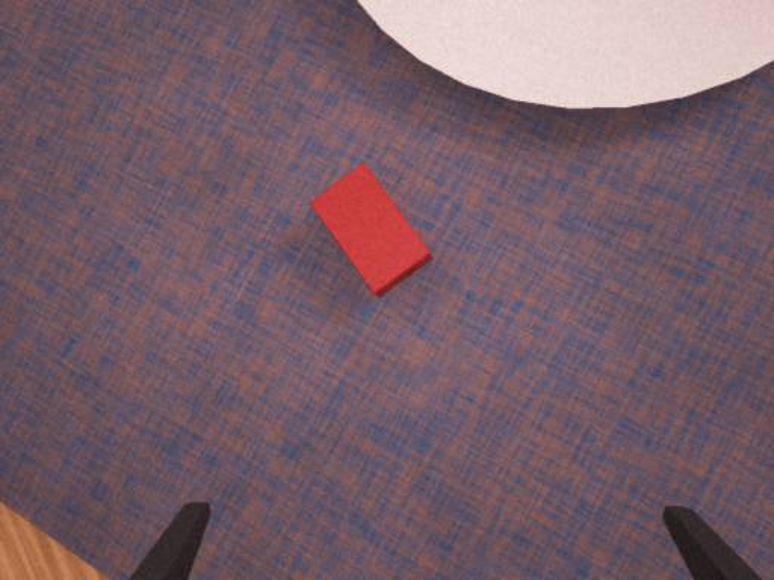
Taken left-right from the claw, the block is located 1.9cm left.
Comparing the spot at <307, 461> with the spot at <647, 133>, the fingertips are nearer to the spot at <307, 461>.
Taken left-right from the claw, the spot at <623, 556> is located 7.3cm right.
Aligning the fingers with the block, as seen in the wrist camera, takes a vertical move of 4.5cm up.
